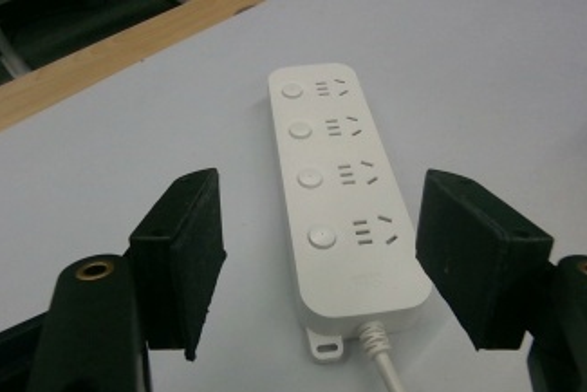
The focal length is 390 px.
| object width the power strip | 6.8 cm |
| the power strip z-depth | 19.9 cm |
